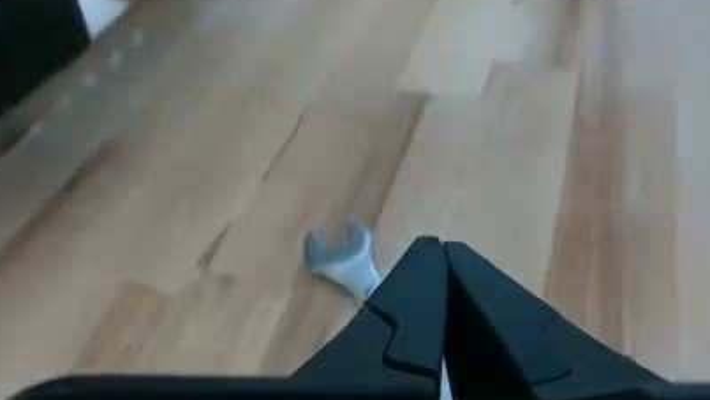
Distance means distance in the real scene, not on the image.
The direct distance between the spot at pixel x=289, y=23 and the spot at pixel x=478, y=228 works out to 19 centimeters.
From the viewpoint of this photo, the spot at pixel x=522, y=242 is 22 centimeters away.
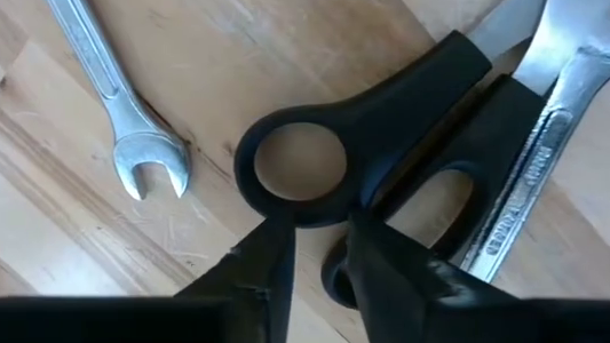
The direct distance between the spot at pixel x=540, y=112 and the spot at pixel x=37, y=175 works out to 14 centimeters.
From the viewpoint of this photo, the spot at pixel x=37, y=175 is 11 centimeters away.
